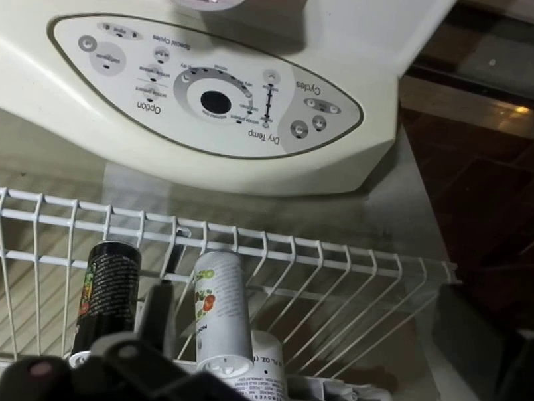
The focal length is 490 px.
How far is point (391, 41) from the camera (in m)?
0.57
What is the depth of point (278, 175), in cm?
54.2
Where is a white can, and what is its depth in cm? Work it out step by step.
Pixel: (223, 332)
Endpoints: (195, 315), (247, 313)
Span in pixels = √((247 − 195)² + (315 − 313)²) = 52 px
Actual span ≈ 3.7 cm
Depth = focal length × actual span ÷ span in pixels = 490 × 3.7 ÷ 52 = 34.9 cm
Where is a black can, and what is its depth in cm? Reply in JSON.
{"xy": [111, 279], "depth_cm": 34.3}
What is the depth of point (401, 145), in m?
1.08
